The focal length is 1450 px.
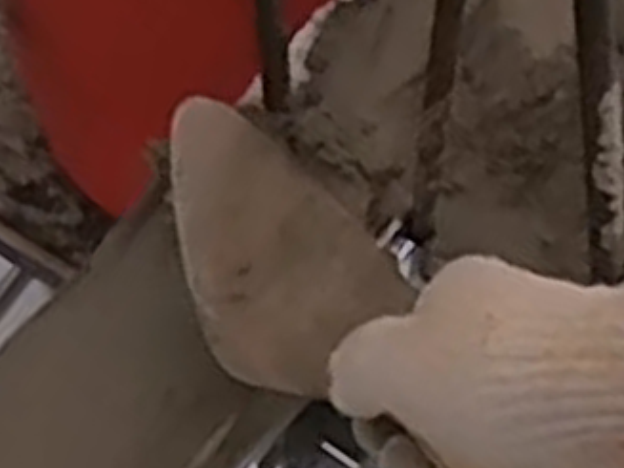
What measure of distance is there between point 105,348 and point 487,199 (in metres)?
0.179

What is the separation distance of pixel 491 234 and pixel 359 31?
124 mm

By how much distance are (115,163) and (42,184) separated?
30.5cm

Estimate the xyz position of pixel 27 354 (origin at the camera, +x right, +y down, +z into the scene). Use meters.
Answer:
(-0.122, 0.052, 0.620)

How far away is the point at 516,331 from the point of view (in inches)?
16.59

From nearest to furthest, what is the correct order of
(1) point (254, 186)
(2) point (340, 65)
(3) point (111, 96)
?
(1) point (254, 186) < (2) point (340, 65) < (3) point (111, 96)

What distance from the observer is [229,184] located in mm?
611

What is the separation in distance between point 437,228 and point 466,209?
0.015 m

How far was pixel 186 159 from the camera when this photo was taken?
2.005ft

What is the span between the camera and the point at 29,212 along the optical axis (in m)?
2.456

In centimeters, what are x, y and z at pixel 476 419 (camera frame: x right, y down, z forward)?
(4.9, 5.6, 43.2)

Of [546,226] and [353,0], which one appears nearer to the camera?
[546,226]

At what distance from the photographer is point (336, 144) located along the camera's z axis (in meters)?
0.635

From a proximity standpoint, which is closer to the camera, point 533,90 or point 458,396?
point 458,396

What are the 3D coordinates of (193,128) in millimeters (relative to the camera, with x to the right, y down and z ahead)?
(-51, -45, 625)

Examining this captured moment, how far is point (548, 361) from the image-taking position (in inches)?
16.09

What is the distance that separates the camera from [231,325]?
22.33 inches

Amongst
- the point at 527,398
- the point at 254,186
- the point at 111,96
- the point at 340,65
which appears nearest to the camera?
the point at 527,398

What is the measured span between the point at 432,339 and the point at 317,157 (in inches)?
7.92

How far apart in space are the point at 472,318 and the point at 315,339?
0.141 meters

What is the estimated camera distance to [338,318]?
0.579m

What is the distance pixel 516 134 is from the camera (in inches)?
25.65

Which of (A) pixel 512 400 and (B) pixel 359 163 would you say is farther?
(B) pixel 359 163
